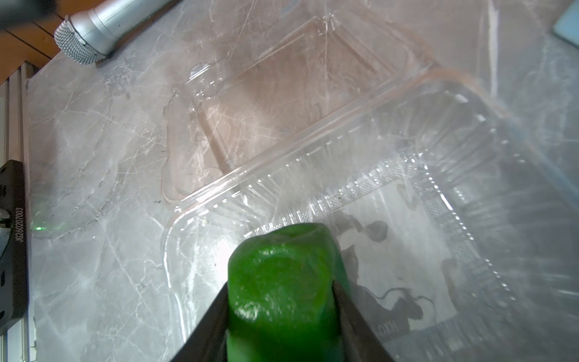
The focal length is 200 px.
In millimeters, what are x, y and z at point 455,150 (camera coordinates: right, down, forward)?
(112, -16, 132)

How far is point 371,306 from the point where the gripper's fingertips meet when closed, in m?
0.063

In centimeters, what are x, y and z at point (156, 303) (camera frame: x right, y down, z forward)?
(-10.3, 9.4, 16.3)

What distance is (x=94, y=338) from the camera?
170mm

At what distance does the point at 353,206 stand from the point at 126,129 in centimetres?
25.6

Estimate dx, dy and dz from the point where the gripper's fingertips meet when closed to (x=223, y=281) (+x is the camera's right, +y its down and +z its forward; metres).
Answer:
(-0.046, 0.022, 0.057)

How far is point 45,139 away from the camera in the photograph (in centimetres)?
27.5

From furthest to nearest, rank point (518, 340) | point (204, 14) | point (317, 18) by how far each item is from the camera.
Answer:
point (204, 14) → point (317, 18) → point (518, 340)

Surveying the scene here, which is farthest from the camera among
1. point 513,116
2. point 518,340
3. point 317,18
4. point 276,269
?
point 317,18

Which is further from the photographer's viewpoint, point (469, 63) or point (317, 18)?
point (317, 18)

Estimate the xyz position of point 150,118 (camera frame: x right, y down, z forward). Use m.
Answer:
(-0.148, -0.061, 0.226)

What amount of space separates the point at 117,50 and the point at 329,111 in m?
0.320

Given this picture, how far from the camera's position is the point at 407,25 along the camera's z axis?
0.545 feet

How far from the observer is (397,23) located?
0.556ft

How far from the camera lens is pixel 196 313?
151 millimetres

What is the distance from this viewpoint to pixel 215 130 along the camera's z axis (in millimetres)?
194

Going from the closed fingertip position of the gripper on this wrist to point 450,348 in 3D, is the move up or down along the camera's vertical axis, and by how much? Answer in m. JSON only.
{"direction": "down", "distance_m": 0.034}

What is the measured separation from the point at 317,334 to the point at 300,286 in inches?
0.59

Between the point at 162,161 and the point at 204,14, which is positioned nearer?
the point at 162,161

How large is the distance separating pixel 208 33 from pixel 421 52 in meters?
0.222

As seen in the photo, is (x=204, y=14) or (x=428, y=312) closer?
(x=428, y=312)

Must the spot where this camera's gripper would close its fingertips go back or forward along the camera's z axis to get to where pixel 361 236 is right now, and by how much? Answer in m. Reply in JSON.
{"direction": "forward", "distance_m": 0.039}

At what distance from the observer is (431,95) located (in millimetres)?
146

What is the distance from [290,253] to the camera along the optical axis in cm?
8.0

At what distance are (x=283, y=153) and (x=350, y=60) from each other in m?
0.094

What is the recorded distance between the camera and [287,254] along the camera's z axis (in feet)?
0.262

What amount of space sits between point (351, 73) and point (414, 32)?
0.057 m
